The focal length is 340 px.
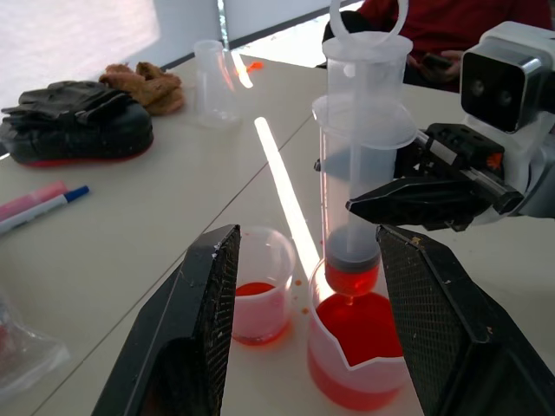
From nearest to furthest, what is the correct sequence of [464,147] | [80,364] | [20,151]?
[464,147], [80,364], [20,151]

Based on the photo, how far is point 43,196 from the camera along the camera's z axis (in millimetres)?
463

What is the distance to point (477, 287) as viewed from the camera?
0.067 meters

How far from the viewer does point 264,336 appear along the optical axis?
312 mm

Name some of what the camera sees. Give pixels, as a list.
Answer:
- narrower cup (257,295)

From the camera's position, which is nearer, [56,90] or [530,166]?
[530,166]

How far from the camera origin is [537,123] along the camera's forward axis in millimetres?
186

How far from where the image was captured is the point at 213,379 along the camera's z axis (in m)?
0.068

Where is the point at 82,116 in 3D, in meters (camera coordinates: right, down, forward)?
(-0.276, -0.133, 0.485)

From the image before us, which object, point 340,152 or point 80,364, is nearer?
point 340,152

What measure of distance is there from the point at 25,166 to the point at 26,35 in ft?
1.159

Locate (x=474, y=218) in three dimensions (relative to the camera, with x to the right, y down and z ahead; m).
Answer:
(0.114, 0.005, 0.195)

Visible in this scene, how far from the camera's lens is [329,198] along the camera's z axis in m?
0.192

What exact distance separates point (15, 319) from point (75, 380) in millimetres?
105

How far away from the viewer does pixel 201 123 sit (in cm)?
61.5

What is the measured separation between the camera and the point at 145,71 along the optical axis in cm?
71.7

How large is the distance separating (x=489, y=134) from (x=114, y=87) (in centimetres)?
61.2
